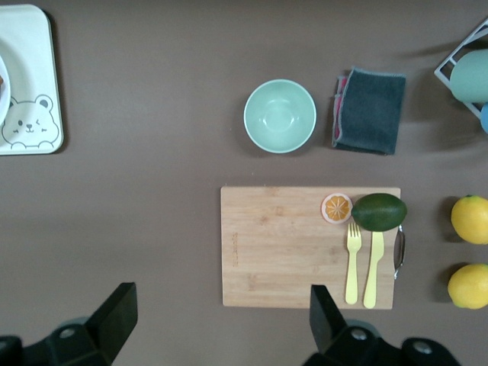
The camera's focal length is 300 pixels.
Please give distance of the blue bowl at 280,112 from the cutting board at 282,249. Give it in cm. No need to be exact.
About 26 cm.
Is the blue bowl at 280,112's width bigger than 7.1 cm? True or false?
True
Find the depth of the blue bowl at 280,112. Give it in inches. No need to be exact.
I'd estimate 21 in.
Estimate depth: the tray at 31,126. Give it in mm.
574 mm or so.
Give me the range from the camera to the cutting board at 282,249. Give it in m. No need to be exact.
That's 0.57 m.
